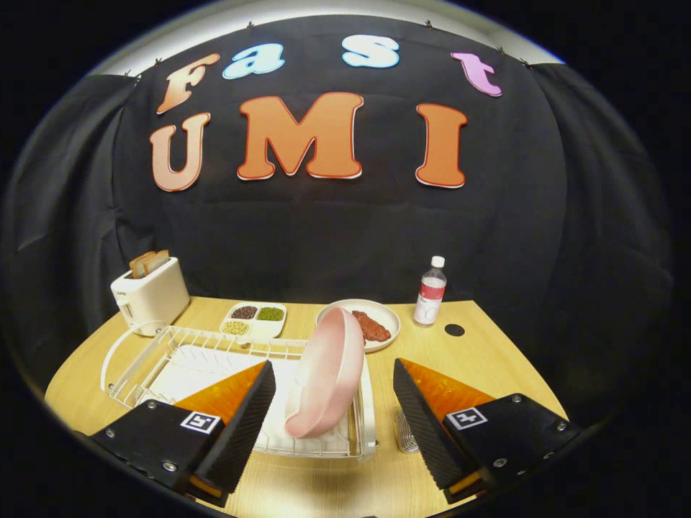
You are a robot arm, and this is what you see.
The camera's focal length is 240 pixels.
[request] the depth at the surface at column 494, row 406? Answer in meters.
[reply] 0.063 m
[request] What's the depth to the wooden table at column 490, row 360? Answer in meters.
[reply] 0.383 m
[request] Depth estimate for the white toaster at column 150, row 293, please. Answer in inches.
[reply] 14.9 in
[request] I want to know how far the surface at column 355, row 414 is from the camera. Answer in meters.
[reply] 0.264 m
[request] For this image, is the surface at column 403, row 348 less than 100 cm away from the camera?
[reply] yep
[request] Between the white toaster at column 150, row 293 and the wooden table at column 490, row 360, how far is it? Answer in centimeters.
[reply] 75.1 cm
